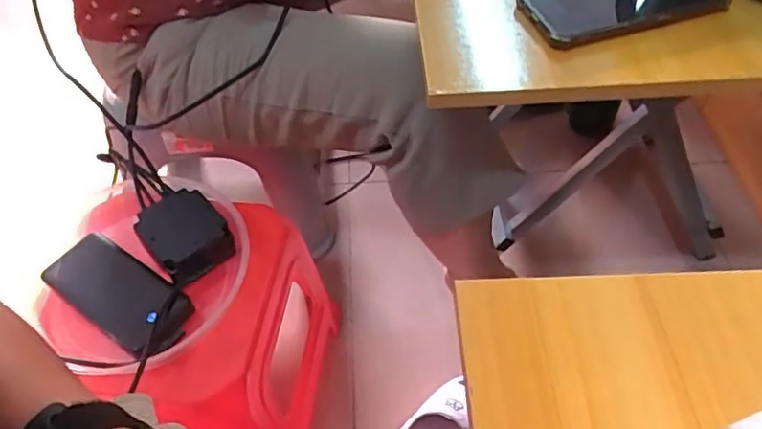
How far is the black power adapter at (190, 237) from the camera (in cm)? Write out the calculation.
Endpoints: (163, 192), (219, 264)
Real size ≈ 9.4 cm
Apparent size = √((219 − 163)² + (264 − 192)²) = 91 px
Focal length ≈ 580 px
Depth = focal length × real size / apparent size = 580 × 9.4 / 91 = 59.9 cm
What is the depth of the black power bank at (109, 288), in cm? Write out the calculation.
Endpoints: (67, 252), (177, 341)
Real size ≈ 13.9 cm
Apparent size = √((177 − 67)² + (341 − 252)²) = 141 px
Depth = focal length × real size / apparent size = 580 × 13.9 / 141 = 57.2 cm
